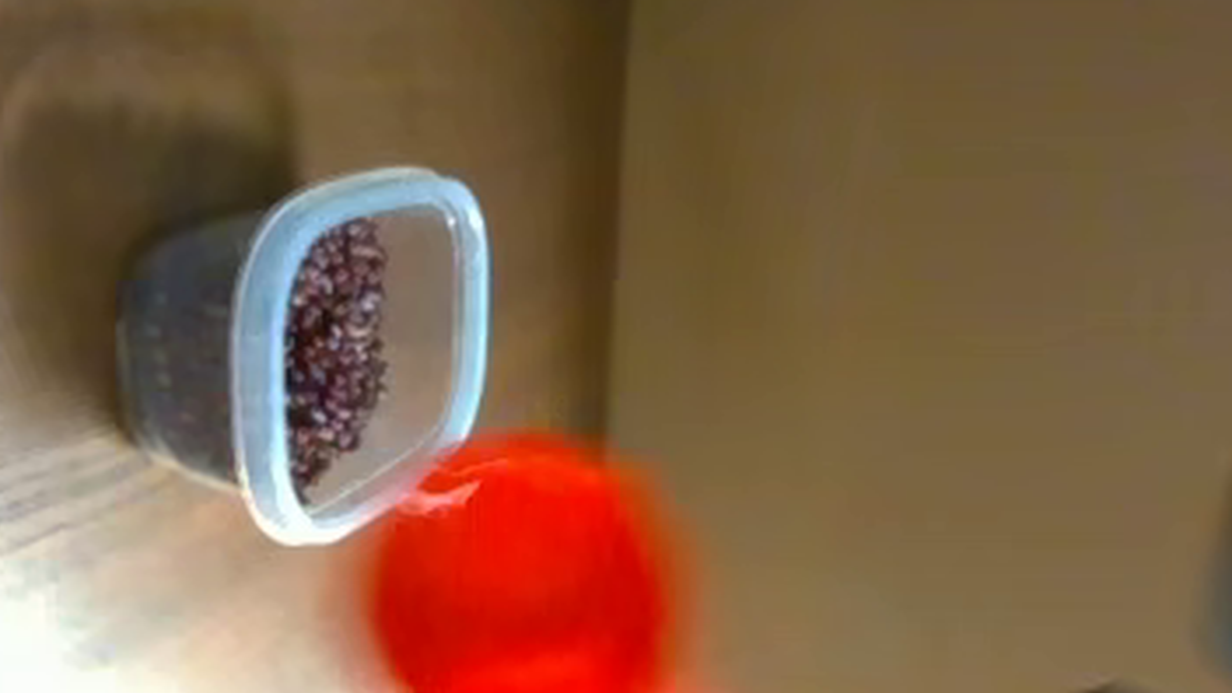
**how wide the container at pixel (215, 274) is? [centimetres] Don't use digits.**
Eleven centimetres.

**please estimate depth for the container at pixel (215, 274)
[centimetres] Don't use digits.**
Thirty-six centimetres.

